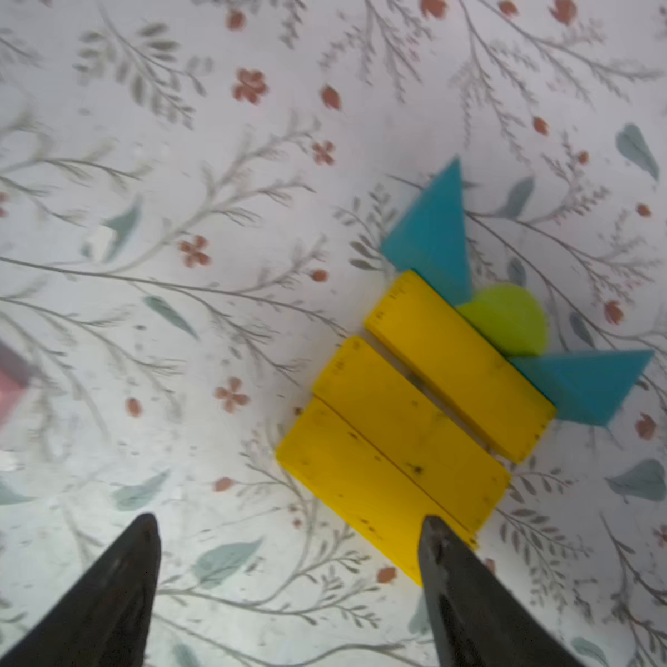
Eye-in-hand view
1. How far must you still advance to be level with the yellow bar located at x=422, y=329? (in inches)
3.4
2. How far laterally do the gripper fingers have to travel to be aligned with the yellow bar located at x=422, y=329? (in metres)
right by 0.057
